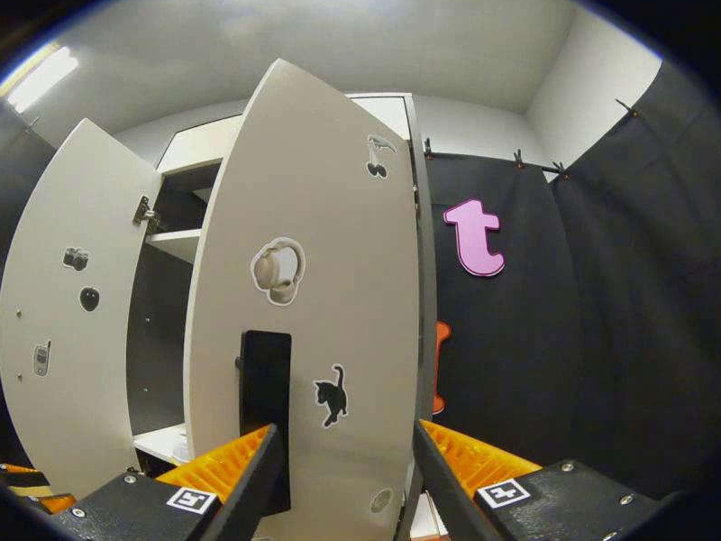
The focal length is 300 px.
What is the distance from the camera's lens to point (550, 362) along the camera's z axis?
2.156 feet

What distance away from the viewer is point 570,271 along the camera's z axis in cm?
73.7

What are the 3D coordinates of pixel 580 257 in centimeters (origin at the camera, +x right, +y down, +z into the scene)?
(70.8, -6.3, 72.3)

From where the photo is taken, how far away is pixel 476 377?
693mm

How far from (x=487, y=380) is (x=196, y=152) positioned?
93.0cm

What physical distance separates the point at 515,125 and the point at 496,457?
2248 mm

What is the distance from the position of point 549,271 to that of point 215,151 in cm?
94.2

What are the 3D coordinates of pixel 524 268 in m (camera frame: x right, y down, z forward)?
(0.502, -0.016, 0.781)

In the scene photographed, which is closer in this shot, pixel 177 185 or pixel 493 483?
pixel 493 483

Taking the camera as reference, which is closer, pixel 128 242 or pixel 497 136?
pixel 128 242

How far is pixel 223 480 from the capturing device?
75 millimetres

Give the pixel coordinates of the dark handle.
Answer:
[266,401]

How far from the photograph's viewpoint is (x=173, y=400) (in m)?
0.479

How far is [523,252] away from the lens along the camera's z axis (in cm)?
80.1

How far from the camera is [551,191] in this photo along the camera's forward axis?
859 millimetres

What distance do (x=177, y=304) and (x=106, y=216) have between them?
288mm

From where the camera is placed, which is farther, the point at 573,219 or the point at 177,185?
the point at 573,219

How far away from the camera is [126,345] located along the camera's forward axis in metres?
0.368
